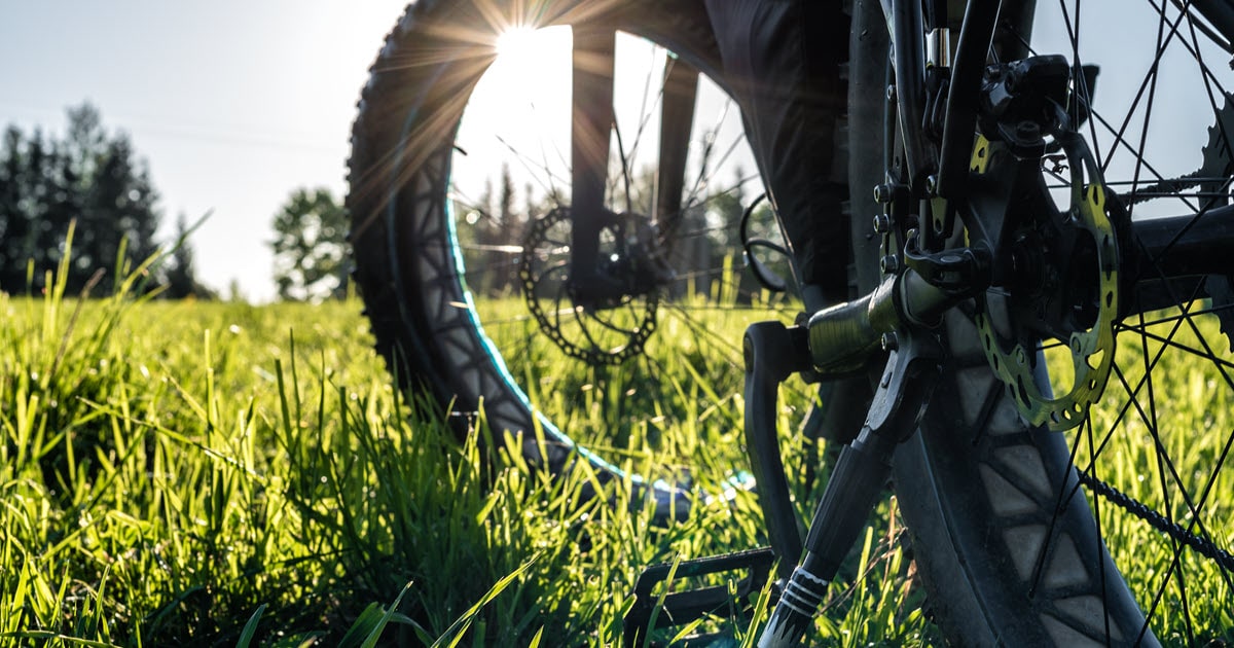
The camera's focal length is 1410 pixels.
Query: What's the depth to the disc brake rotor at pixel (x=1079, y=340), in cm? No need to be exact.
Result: approximately 82 cm
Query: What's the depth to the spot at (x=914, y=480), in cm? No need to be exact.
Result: approximately 102 cm
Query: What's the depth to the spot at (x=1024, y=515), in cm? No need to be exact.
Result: approximately 101 cm
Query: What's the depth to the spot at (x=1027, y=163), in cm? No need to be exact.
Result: approximately 85 cm
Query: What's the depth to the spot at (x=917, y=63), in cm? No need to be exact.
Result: approximately 93 cm
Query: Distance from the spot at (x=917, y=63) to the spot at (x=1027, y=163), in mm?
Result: approximately 118 mm
